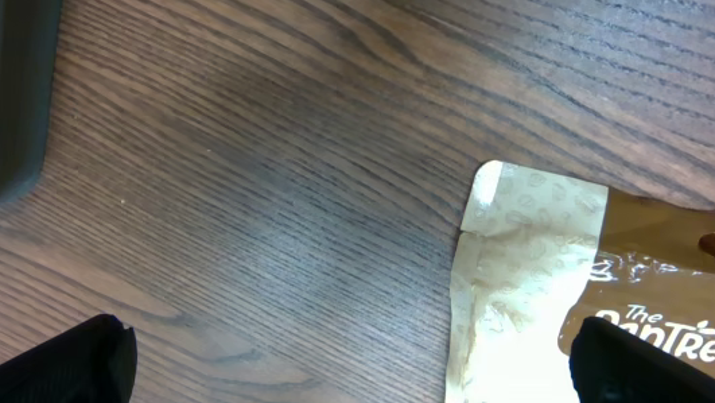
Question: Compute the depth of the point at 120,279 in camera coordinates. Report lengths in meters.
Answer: 0.206 m

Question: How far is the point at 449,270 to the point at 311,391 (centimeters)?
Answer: 9.4 cm

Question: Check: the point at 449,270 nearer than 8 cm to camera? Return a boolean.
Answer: false

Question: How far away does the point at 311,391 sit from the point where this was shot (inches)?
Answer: 8.4 in

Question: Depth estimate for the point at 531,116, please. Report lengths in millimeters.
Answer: 150 mm

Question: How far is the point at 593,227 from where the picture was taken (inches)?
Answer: 5.9 in

